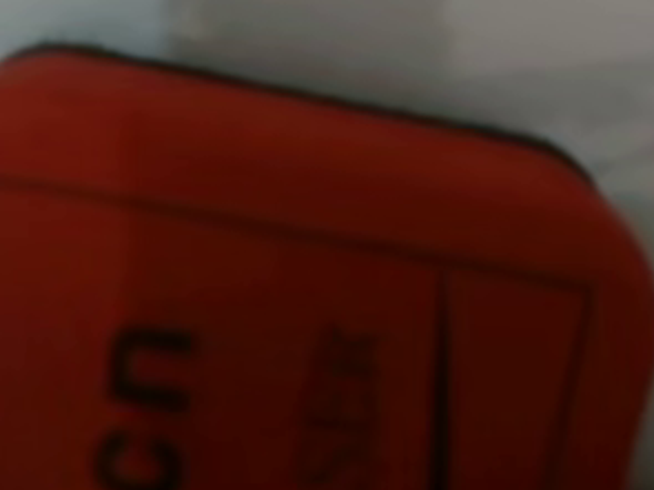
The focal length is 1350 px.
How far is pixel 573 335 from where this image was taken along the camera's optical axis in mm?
102

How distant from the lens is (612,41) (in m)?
0.125

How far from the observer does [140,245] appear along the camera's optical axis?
0.323ft

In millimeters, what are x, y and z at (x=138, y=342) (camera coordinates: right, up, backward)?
(-14, -7, -100)

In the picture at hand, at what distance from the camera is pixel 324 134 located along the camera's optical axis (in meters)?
0.102

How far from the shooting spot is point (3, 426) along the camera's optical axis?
0.331 feet

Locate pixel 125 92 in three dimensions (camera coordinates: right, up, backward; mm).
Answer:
(-15, 11, -100)

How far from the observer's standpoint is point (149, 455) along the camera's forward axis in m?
0.102

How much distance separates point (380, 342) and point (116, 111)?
26mm

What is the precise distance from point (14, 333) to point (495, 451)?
37 millimetres

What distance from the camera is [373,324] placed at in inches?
3.97

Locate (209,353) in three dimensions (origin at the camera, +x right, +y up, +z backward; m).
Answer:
(-0.009, -0.008, -0.101)

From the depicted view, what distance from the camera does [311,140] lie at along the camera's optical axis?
0.101 m

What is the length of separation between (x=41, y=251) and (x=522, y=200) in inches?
1.41

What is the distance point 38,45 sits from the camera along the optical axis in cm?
11.5

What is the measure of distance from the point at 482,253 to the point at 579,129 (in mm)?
30

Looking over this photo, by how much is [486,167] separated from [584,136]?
0.025 metres

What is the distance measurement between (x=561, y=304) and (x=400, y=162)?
0.052ft
